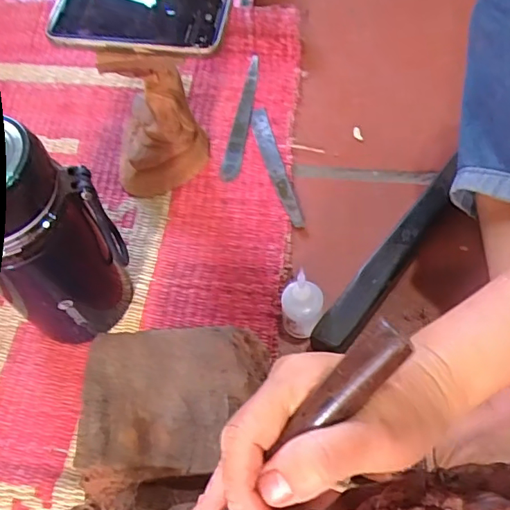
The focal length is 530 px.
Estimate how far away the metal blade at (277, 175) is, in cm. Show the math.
Endpoints: (255, 108), (299, 229)
Physical size ≈ 14.2 cm
Size in the image = √((299 - 255)² + (229 - 108)²) = 129 px
Depth = focal length × physical size / size in the image = 530 × 14.2 / 129 = 58.3 cm
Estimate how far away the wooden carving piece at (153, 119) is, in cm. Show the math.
Endpoints: (132, 51), (161, 195)
Physical size ≈ 14.6 cm
Size in the image = √((161 - 132)² + (195 - 51)²) = 147 px
Depth = focal length × physical size / size in the image = 530 × 14.6 / 147 = 52.6 cm
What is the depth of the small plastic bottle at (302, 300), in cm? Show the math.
Endpoints: (301, 269), (301, 339)
Physical size ≈ 6.0 cm
Size in the image = 339 - 269 = 70 px
Depth = focal length × physical size / size in the image = 530 × 6.0 / 70 = 45.4 cm
